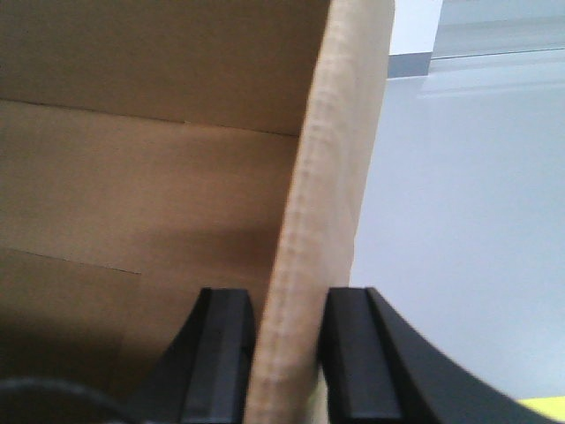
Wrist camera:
The surface at (350, 250) is at a depth of 193 mm.
The z-distance from the camera to the surface at (22, 16) is 234 mm.
The surface at (390, 367) has a depth from the camera of 80 mm.
The estimated distance from the surface at (319, 111) to the surface at (390, 367) is 53 mm.
